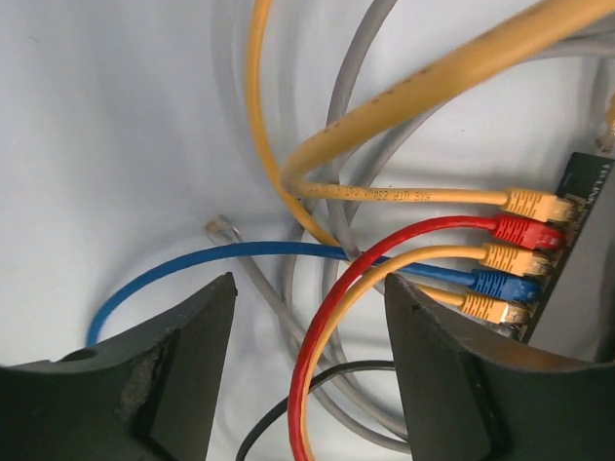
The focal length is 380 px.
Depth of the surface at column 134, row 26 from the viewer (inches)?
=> 6.5 inches
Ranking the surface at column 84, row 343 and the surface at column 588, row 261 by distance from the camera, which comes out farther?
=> the surface at column 84, row 343
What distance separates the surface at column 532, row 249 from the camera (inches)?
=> 7.5 inches
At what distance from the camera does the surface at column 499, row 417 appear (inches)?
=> 2.4 inches
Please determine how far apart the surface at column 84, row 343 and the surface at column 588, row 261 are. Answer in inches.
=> 10.6 inches
